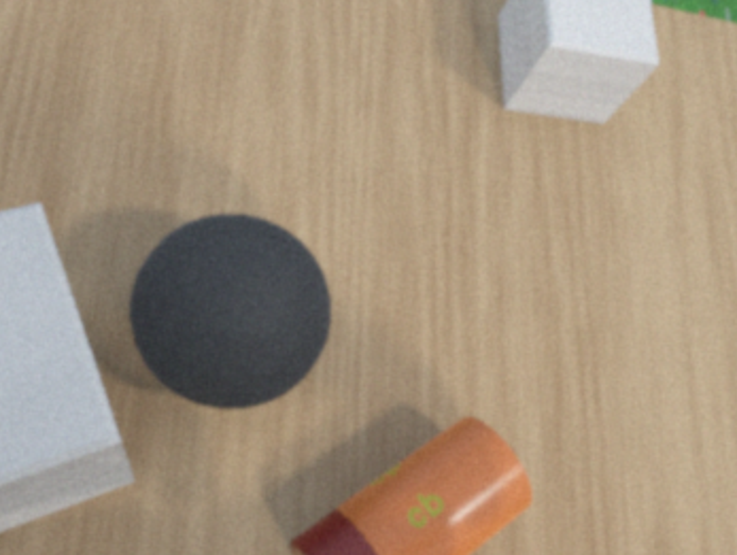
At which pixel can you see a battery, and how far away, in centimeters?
[410, 526], 16.7 centimeters

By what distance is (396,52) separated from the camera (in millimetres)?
240

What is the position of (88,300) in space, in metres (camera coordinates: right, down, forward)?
(-0.065, 0.006, 0.194)

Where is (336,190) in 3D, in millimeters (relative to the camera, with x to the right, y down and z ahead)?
(-8, -23, 219)

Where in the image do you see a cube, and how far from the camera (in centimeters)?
(576,35), 21.4 centimeters

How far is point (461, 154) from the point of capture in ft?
0.763

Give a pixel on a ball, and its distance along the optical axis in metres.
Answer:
(230, 311), 0.158 metres

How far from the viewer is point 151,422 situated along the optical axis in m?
0.188

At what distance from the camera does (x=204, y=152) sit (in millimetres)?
215

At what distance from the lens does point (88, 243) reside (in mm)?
199

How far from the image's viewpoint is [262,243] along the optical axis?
0.542ft

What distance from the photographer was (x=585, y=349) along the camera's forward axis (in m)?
0.220

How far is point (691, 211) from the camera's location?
0.245 meters
